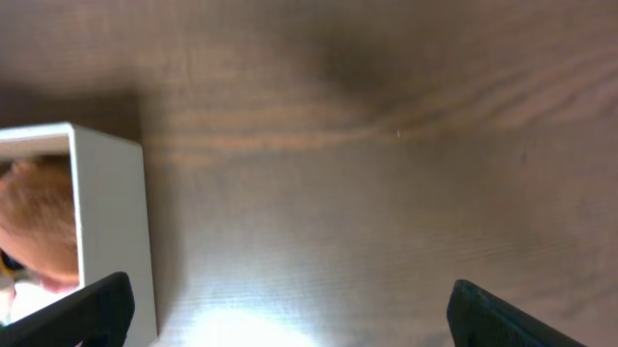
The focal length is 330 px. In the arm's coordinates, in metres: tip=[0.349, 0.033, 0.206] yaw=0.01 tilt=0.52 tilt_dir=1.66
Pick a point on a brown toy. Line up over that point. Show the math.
Brown toy: pixel (31, 214)
Where the gripper would land: (298, 240)
Offset right in the picture ≈ -0.185 m
Offset up in the picture ≈ 0.022 m
Picture right, in the arm's axes = (cos(yaw), sin(yaw)) = (cos(0.01), sin(0.01)) = (1.000, 0.010)
Picture up, in the arm's axes = (-sin(yaw), cos(yaw)) = (-0.010, 1.000)
Move = offset right × picture right + offset up × picture up = -0.185 × (1.000, 0.010) + 0.022 × (-0.010, 1.000) = (-0.185, 0.020) m
Goal = tip + move = (0.349, 0.033) + (-0.185, 0.020) = (0.164, 0.053) m
Length of the move = √((-0.185)² + 0.020²) = 0.186 m
Already lined up (within 0.02 m)? 0.186 ≥ 0.02, so no
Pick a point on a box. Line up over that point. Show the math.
Box: pixel (105, 156)
Where the gripper would land: (298, 240)
Offset right in the picture ≈ -0.146 m
Offset up in the picture ≈ 0.066 m
Picture right, in the arm's axes = (cos(yaw), sin(yaw)) = (cos(0.01), sin(0.01)) = (1.000, 0.010)
Picture up, in the arm's axes = (-sin(yaw), cos(yaw)) = (-0.010, 1.000)
Move = offset right × picture right + offset up × picture up = -0.146 × (1.000, 0.010) + 0.066 × (-0.010, 1.000) = (-0.147, 0.065) m
Goal = tip + move = (0.349, 0.033) + (-0.147, 0.065) = (0.202, 0.098) m
Length of the move = √((-0.147)² + 0.065²) = 0.161 m
Already lined up (within 0.02 m)? 0.161 ≥ 0.02, so no
